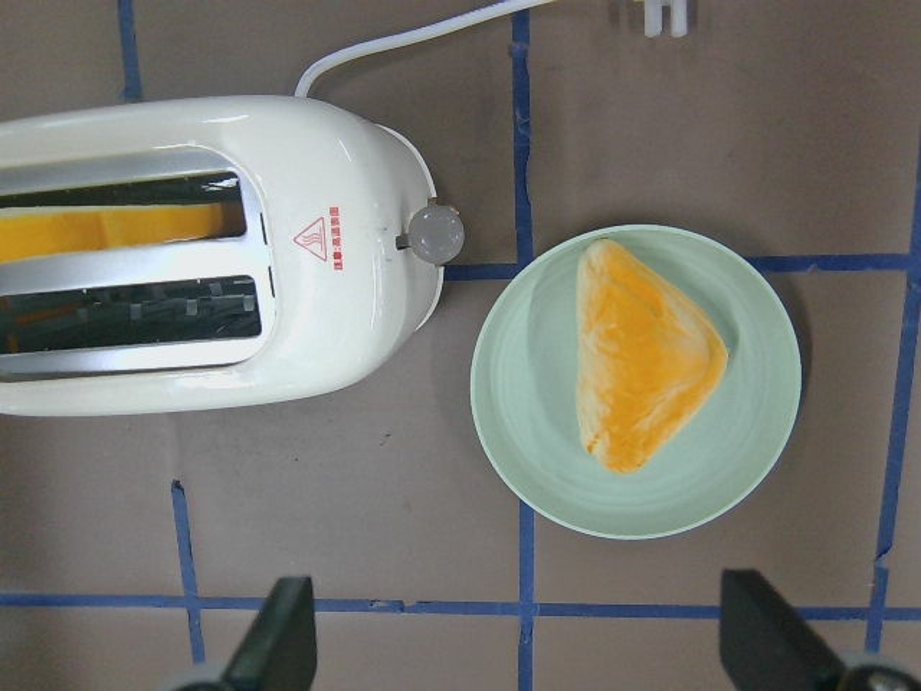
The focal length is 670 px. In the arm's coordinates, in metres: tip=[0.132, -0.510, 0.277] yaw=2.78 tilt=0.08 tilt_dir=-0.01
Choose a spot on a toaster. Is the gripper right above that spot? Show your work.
Toaster: at (209, 252)
Where the gripper would land: (516, 375)
Error right in the picture ~ -0.124 m
Error up in the picture ~ 0.082 m
Picture right, in the arm's axes = (cos(yaw), sin(yaw)) = (cos(2.78), sin(2.78)) = (-0.935, 0.354)
Picture up, in the arm's axes = (-sin(yaw), cos(yaw)) = (-0.354, -0.935)
Move = error right * picture right + error up * picture up = -0.124 * (-0.935, 0.354) + 0.082 * (-0.354, -0.935) = (0.087, -0.121) m
New position = tip + move = (0.132, -0.510) + (0.087, -0.121) = (0.219, -0.631) m
Length of the move = sqrt(0.087**2 + (-0.121)**2) = 0.149 m
Lined up (within 0.02 m)? 0.149 >= 0.02, so no
